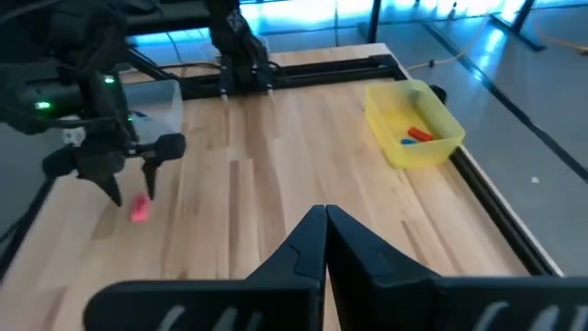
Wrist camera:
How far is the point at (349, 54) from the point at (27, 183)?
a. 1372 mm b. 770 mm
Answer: b
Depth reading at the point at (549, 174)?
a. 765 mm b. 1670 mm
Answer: b
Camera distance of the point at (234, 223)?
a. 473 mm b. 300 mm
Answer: a
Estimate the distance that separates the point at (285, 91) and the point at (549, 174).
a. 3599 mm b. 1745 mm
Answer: b
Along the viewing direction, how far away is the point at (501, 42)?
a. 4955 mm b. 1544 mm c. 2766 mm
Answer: c
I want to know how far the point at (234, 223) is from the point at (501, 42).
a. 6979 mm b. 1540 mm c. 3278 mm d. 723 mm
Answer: c
